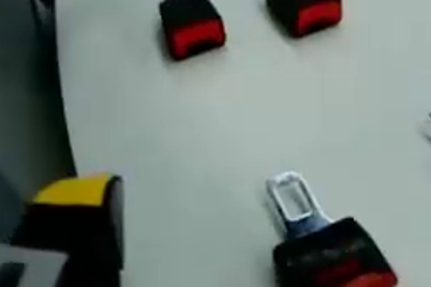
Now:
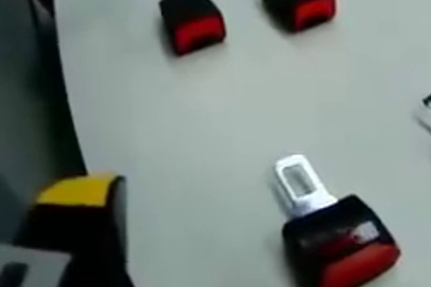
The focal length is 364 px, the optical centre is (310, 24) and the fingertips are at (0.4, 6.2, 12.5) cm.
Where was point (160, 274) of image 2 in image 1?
[155, 286]
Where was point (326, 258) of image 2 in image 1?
[318, 285]
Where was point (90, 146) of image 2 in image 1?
[81, 156]
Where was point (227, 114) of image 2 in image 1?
[224, 124]
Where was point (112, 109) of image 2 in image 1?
[107, 115]
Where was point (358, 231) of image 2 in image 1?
[352, 257]
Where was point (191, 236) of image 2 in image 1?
[181, 252]
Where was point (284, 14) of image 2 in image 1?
[287, 18]
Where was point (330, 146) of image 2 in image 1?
[330, 159]
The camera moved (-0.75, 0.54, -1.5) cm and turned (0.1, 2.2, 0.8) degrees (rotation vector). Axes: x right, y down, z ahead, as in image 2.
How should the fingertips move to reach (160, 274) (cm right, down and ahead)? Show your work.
Match in image 1: (155, 286)
Lens distortion: too large to triangulate
Estimated depth ≈ 14.8 cm
Right of the camera ≈ -8.0 cm
Down from the camera ≈ 13.3 cm
Offset = (right, down, depth) − fingertips = (-8.0, 13.3, 14.8) − (0.4, 6.2, 12.5) = (-8.4, 7.1, 2.3) cm
Is that point where the fingertips would close? no
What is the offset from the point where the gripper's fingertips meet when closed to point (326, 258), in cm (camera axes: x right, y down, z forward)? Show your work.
Match in image 1: (318, 285)
Lens distortion: too large to triangulate
Estimated depth ≈ 14.2 cm
Right of the camera ≈ 0.7 cm
Down from the camera ≈ 10.7 cm
Offset = (right, down, depth) − fingertips = (0.7, 10.7, 14.2) − (0.4, 6.2, 12.5) = (0.3, 4.5, 1.7) cm
Is that point where the fingertips would close? no
